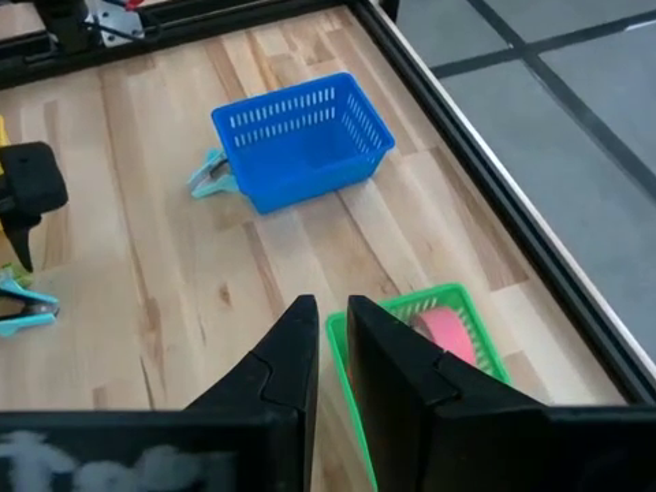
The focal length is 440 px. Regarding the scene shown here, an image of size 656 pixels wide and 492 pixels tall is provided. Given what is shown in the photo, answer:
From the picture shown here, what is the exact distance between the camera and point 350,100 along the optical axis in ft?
1.576

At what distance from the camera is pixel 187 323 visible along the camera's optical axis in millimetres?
391

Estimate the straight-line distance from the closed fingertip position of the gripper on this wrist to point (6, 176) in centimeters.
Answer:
29.5

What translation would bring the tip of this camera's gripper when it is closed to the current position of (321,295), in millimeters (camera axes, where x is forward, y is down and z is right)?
(300, 27, -10)

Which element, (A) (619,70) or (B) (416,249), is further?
(A) (619,70)

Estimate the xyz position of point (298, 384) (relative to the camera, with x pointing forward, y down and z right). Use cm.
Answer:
(6.5, 2.0, -0.4)

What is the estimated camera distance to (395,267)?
0.427 meters

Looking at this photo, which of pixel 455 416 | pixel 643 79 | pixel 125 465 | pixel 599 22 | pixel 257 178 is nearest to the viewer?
pixel 125 465

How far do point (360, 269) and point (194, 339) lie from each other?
0.163 metres

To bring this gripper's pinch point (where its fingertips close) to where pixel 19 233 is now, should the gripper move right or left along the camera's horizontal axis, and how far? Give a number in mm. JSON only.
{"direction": "left", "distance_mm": 231}

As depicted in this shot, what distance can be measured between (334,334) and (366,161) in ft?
0.579

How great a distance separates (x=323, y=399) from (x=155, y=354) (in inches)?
5.87

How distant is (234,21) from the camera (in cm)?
58.9

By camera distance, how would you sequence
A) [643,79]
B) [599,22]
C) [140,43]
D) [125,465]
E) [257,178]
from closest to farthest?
[125,465], [257,178], [140,43], [643,79], [599,22]

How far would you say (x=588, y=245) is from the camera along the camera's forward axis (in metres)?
1.522

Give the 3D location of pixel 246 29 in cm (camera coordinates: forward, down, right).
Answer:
(59.8, -29.6, -11.2)

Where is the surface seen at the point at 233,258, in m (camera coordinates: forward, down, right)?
(0.424, 0.012, -0.092)

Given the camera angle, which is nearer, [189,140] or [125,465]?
[125,465]

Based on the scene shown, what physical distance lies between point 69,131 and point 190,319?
0.941 feet

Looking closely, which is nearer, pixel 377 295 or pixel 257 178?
pixel 377 295

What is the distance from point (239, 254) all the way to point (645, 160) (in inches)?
71.71

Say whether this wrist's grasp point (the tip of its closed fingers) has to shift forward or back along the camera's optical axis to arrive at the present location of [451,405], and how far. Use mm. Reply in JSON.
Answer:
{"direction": "back", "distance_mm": 49}

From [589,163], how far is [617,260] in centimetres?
40.1

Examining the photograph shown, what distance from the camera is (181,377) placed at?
14.44 inches

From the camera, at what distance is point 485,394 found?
0.064m

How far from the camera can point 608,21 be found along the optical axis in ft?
6.932

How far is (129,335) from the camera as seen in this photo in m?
0.382
